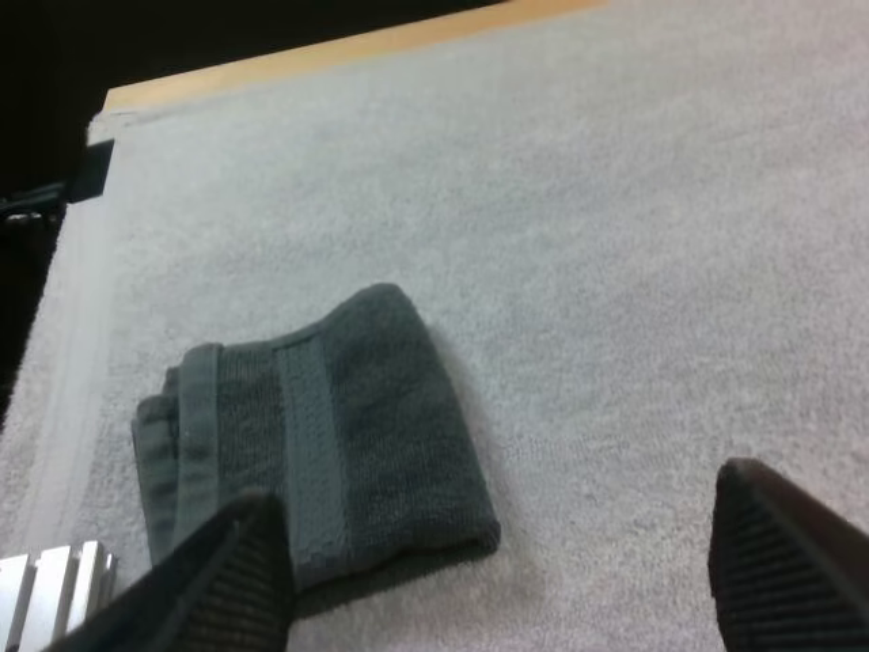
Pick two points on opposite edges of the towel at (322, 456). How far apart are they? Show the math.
True size ≈ 13.8 cm
Edge pixels: (145, 517), (460, 410)
Size in the image = √((460 − 145)² + (517 − 410)²) = 333 px
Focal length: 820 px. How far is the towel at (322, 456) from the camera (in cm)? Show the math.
Distance = focal length × true size ÷ size in the image = 820 × 13.8 ÷ 333 = 34.0 cm
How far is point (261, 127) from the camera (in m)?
0.529
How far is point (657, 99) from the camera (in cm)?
47.5
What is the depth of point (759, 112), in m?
0.453
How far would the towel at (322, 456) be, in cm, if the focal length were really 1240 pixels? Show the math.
Distance = focal length × true size ÷ size in the image = 1240 × 13.8 ÷ 333 = 51.4 cm
